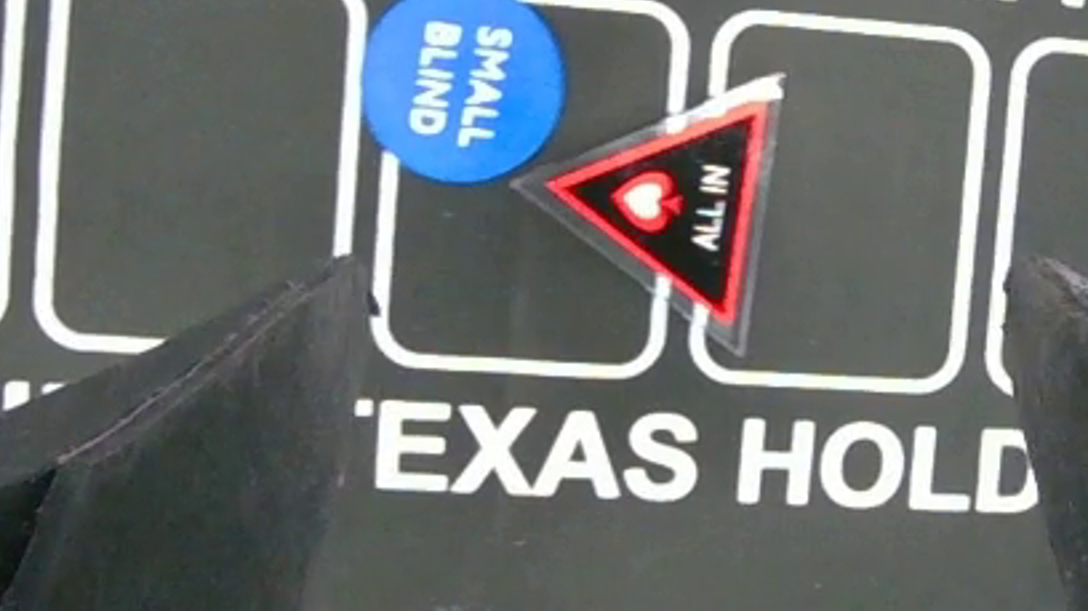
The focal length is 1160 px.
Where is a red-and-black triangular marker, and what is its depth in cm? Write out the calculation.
Pixel: (660, 196)
Edge pixels: (522, 178), (761, 215)
Apparent span = √((761 - 522)² + (215 - 178)²) = 242 px
Actual span ≈ 6.0 cm
Depth = focal length × actual span / apparent span = 1160 × 6.0 / 242 = 28.8 cm
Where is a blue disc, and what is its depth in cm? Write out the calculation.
Pixel: (462, 54)
Edge pixels: (364, 82), (564, 82)
Apparent span = 564 - 364 = 200 px
Actual span ≈ 4.8 cm
Depth = focal length × actual span / apparent span = 1160 × 4.8 / 200 = 27.8 cm
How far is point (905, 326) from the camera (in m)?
0.301
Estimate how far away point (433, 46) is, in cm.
28.0
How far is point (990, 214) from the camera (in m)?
0.302
